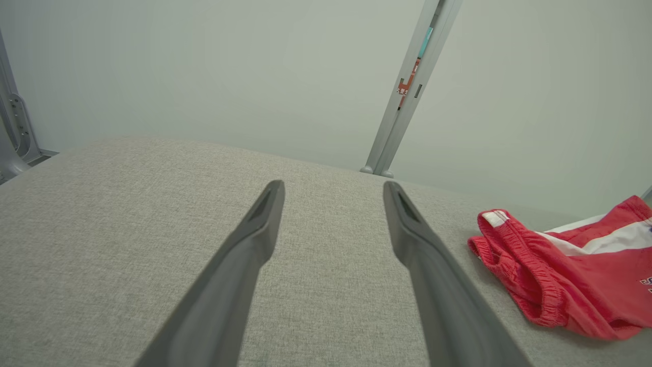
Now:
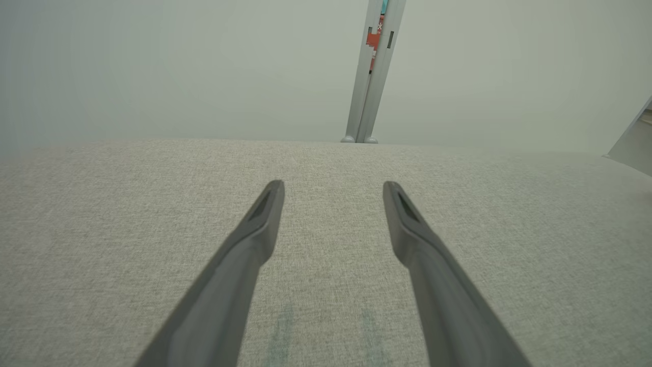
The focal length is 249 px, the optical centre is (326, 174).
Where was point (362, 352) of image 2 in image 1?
[363, 324]
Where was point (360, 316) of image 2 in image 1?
[364, 301]
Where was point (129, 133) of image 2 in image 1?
[180, 132]
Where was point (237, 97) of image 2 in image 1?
[278, 117]
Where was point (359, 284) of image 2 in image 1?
[366, 280]
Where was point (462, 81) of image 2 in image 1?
[478, 135]
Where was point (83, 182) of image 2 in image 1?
[167, 170]
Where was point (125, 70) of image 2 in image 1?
[191, 80]
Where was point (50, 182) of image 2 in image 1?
[142, 166]
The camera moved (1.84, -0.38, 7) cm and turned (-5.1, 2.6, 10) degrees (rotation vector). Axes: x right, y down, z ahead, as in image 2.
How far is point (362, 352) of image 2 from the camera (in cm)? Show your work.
Same point in image 1: (363, 324)
Lens distortion: small
With the camera's turn undone = (363, 324) rotated by (5.1, -2.6, -10) degrees = (372, 287)
Disparity in y = 287 - 352 = -65 px
Pixels from centre = 287 - 174 = 113 px
Depth = (focal length · move down - pixels from centre · move ahead) / disparity = (249 · (-0.38) - 113 · 7) / (-65) = (-94.62 - 791) / (-65) = -885.62 / (-65) = 13.6 cm
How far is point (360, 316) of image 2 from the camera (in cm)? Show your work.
Same point in image 1: (364, 301)
Lens distortion: small
With the camera's turn undone = (364, 301) rotated by (5.1, -2.6, -10) degrees = (370, 266)
Disparity in y = 266 - 316 = -50 px
Pixels from centre = 266 - 174 = 92 px
Depth = (focal length · move down - pixels from centre · move ahead) / disparity = (249 · (-0.38) - 92 · 7) / (-50) = (-94.62 - 644) / (-50) = -738.62 / (-50) = 14.8 cm
